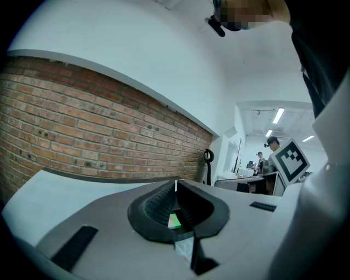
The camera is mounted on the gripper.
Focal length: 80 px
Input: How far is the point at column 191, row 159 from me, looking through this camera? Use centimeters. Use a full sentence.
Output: Along the camera's viewing axis, the point at column 191, row 159 is 103.5 cm out.
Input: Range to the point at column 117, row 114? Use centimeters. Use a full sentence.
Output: The point at column 117, row 114 has a depth from the camera of 47.0 cm.
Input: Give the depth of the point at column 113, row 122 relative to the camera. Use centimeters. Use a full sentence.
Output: The range from the camera to the point at column 113, row 122 is 45.9 cm.
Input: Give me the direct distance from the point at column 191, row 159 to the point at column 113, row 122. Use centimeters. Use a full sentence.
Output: Going straight from the point at column 191, row 159 to the point at column 113, row 122 covers 91.2 cm.
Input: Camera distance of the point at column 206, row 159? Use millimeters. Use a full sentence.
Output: The point at column 206, row 159 sits 1014 mm from the camera.
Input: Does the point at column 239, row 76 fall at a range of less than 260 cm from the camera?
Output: yes
